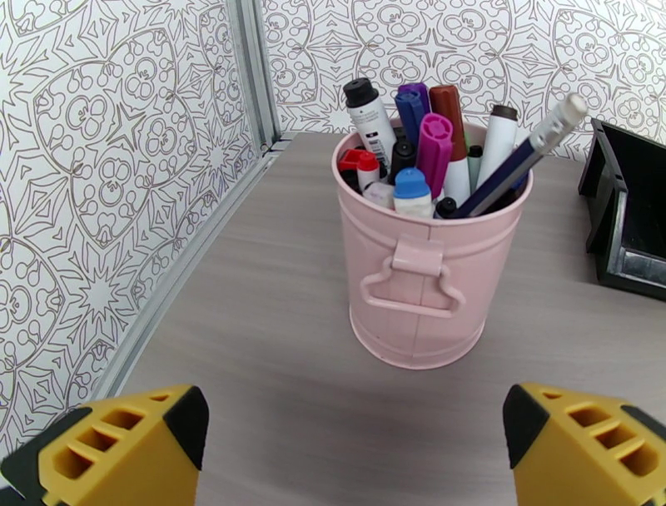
Prompt: gap between jaw tips and the black bin near <623, 183> (centimeters)?
Response: The gap from the gripper tips to the black bin near <623, 183> is around 25.2 cm.

